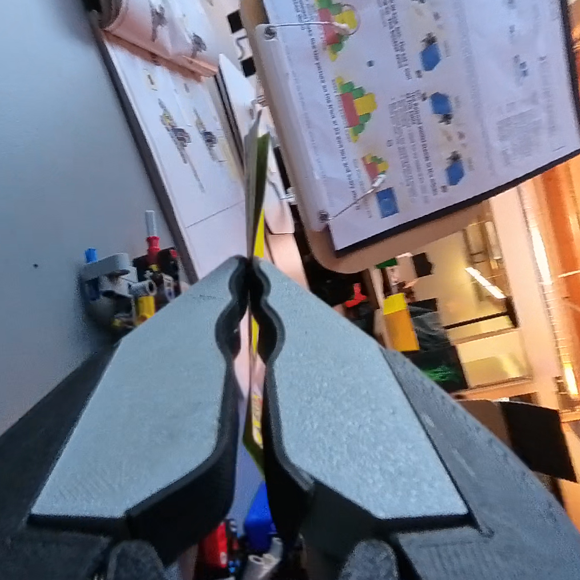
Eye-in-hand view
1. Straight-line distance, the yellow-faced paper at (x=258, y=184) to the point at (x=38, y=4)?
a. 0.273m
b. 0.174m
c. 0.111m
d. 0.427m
b
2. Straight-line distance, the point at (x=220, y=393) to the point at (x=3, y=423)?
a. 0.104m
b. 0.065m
a
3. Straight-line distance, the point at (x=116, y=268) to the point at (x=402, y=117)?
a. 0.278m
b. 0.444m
b
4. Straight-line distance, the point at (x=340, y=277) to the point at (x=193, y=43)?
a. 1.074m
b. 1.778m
b
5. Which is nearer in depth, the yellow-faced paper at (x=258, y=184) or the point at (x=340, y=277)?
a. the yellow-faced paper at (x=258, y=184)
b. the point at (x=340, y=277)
a
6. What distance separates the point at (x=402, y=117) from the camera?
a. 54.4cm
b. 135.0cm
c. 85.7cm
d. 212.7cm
a
